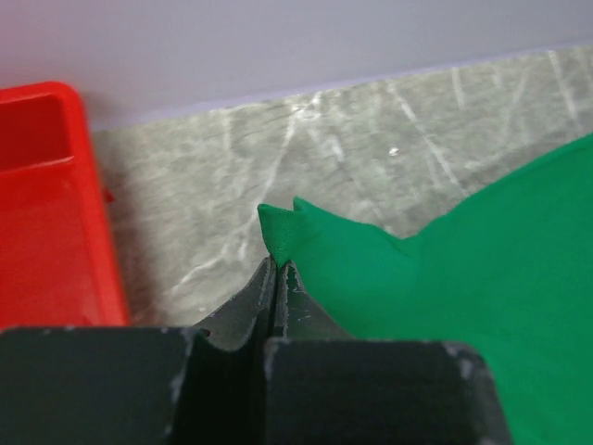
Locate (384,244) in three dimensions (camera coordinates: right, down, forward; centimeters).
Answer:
(8.3, 1.8, 34.0)

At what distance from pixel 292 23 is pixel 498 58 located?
0.290 meters

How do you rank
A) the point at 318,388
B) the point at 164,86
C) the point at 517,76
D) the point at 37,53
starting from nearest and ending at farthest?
the point at 318,388 < the point at 37,53 < the point at 164,86 < the point at 517,76

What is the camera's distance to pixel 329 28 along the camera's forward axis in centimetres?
33.7

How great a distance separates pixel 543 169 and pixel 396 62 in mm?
197

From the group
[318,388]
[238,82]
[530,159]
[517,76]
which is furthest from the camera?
[517,76]

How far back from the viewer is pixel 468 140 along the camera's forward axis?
0.401m

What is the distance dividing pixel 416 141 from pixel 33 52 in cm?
35.4

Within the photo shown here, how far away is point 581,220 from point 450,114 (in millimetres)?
169

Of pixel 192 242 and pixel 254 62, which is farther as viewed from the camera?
pixel 254 62

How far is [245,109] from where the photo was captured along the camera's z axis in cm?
37.6

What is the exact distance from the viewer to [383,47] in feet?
1.251

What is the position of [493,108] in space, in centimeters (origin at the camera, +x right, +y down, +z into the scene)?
(23.2, -13.6, 42.1)

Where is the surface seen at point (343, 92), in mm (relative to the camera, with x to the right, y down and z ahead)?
(53, -146, 400)

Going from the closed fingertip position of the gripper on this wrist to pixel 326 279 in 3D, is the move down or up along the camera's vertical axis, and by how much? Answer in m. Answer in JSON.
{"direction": "down", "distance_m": 0.028}

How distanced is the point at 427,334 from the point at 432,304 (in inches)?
1.07

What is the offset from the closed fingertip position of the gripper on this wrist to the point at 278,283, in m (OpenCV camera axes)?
(0.001, 0.001, -0.033)

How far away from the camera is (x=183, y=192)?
33.7cm

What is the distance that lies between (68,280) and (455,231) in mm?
350

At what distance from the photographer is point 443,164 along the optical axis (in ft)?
1.264

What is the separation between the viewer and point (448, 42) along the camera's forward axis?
0.404 m

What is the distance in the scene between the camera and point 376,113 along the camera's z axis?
396 mm

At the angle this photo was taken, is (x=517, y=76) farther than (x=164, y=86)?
Yes

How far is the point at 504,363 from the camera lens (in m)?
0.292

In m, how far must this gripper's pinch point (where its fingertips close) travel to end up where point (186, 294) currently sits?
0.183

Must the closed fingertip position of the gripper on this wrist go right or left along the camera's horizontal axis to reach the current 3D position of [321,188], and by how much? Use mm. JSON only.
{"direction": "right", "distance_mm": 32}

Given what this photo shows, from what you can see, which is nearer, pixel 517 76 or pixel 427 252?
pixel 427 252
